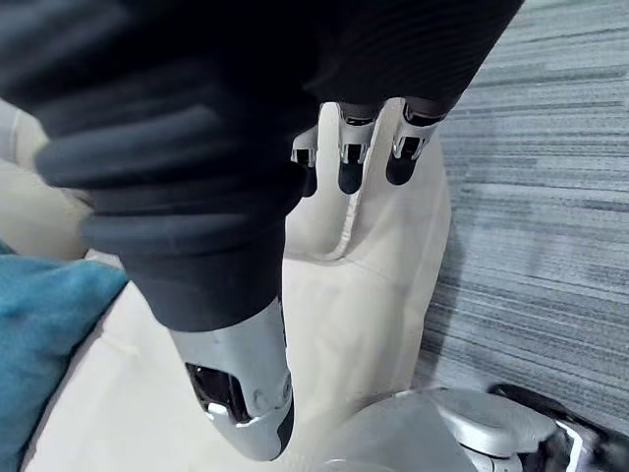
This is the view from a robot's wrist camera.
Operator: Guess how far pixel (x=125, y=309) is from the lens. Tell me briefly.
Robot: The z-distance from the camera to pixel (x=125, y=309) is 0.417 metres.
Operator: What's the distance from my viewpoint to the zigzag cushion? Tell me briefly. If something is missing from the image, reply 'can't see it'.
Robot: can't see it
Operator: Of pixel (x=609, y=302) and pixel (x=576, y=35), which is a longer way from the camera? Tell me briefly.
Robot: Measured from the camera, the farther of pixel (x=609, y=302) and pixel (x=576, y=35) is pixel (x=576, y=35).
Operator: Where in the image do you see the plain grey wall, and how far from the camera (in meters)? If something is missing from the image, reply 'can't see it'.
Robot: can't see it
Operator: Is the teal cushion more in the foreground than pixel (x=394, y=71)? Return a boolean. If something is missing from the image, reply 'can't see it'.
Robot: false
